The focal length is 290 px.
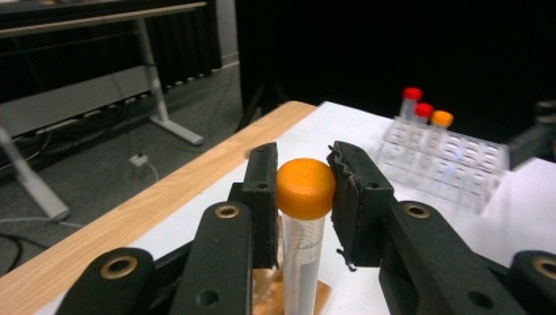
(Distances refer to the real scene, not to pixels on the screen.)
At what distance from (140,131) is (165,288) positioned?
1.91 metres

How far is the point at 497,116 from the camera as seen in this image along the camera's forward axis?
34.48 inches

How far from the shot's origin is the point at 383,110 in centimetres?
115.8

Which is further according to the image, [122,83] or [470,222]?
[122,83]

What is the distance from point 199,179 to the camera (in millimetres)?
479

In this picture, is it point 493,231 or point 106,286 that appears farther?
point 493,231

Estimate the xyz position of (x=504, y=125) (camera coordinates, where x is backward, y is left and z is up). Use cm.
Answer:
(-87.2, -69.8, 10.1)

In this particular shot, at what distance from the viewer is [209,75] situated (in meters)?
2.57

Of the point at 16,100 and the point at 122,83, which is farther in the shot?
the point at 122,83

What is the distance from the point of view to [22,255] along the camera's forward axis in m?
1.05

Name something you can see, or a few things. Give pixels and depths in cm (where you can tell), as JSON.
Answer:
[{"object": "clear plastic rack", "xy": [459, 168]}, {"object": "clear test tube", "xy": [303, 261]}, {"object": "cap", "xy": [304, 189], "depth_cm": 8.2}]

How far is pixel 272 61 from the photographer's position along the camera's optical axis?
147.2cm

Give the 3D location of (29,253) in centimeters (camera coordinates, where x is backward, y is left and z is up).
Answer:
(-105.5, 92.7, -35.7)

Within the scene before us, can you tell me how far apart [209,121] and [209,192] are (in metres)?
1.53

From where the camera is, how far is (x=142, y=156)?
60.04 inches

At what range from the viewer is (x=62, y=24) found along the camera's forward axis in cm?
91.4

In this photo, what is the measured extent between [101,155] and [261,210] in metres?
1.78

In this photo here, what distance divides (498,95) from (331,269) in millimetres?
864
